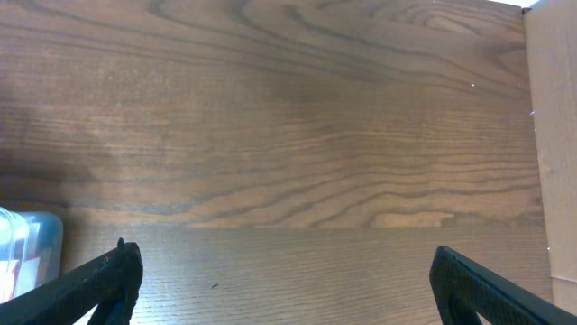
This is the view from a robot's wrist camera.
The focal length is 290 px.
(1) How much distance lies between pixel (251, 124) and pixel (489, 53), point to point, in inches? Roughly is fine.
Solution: 15
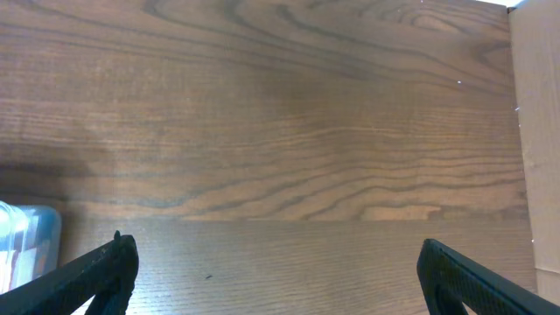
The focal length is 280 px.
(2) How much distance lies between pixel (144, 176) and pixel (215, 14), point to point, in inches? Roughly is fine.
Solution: 9
